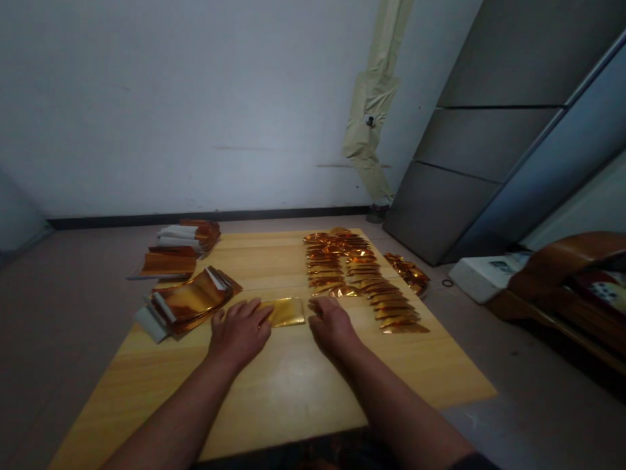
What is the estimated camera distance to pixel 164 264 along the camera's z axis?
1.808ft

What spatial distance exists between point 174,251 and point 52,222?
1.896 metres

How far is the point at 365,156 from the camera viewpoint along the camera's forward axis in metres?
1.620

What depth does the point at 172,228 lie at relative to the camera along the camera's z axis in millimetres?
551

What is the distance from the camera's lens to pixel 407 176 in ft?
4.591

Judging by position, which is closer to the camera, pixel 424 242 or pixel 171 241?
pixel 171 241

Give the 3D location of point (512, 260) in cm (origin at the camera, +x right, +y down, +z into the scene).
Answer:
(110.3, 18.8, 120.6)

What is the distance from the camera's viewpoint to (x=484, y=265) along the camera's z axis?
117.2 centimetres

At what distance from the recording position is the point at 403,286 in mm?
539

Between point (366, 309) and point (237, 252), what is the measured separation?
396 mm

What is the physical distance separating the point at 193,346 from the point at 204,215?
1.786 m

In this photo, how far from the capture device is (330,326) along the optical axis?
36.8cm

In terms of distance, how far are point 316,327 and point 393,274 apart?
29.5cm

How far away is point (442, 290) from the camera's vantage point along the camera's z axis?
1219 millimetres

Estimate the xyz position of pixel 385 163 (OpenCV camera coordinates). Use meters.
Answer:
(0.587, -0.771, 1.698)

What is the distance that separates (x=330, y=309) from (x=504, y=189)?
1.104m

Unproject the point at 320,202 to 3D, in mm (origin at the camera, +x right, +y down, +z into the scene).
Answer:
(64, -368, 1783)

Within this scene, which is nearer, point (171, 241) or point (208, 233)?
point (171, 241)

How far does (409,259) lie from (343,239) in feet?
3.305

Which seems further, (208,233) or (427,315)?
(208,233)

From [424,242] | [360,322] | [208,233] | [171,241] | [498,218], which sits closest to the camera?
[360,322]

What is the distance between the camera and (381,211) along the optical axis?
1941mm

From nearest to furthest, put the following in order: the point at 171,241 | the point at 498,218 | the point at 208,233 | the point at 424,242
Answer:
the point at 171,241 → the point at 208,233 → the point at 498,218 → the point at 424,242
